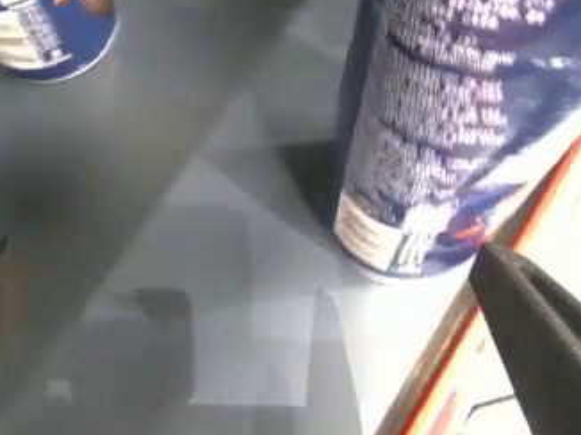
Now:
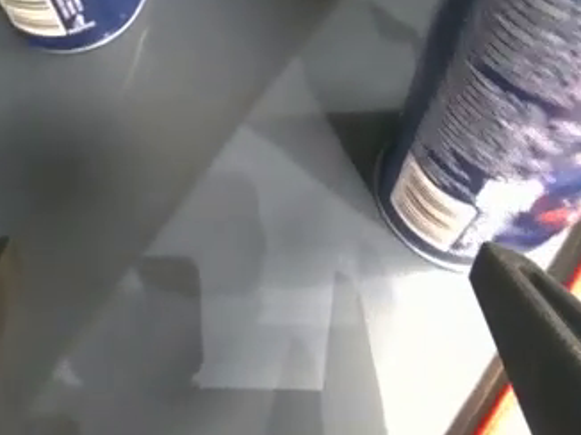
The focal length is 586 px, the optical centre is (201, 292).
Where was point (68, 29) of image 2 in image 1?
[45, 62]
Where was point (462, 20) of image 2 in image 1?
[368, 76]
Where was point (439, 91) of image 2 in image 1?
[359, 133]
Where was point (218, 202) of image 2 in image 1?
[184, 224]
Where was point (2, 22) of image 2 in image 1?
out of view
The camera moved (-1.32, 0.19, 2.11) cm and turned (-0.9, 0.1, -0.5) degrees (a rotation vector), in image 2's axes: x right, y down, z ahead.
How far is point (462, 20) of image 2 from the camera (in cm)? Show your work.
Same point in image 1: (368, 76)
Lens distortion: small
With the camera's turn undone = (368, 76) rotated by (0.9, -0.1, 0.5) degrees = (370, 67)
Disparity in x = 370 - 462 = -92 px
Pixels from centre = 370 - 201 = 169 px
Depth = (focal length * move right - pixels from centre * move ahead) / disparity = (586 * (-1.32) - 169 * 2.11) / (-92) = (-773.52 - 356.59) / (-92) = -1130.11 / (-92) = 12.3 cm
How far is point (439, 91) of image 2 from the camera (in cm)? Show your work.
Same point in image 1: (359, 133)
Lens distortion: small
With the camera's turn undone = (359, 133) rotated by (0.9, -0.1, 0.5) degrees = (360, 125)
Disparity in x = 360 - 439 = -79 px
Pixels from centre = 360 - 201 = 159 px
Depth = (focal length * move right - pixels from centre * move ahead) / disparity = (586 * (-1.32) - 159 * 2.11) / (-79) = (-773.52 - 335.49) / (-79) = -1109.01 / (-79) = 14.0 cm
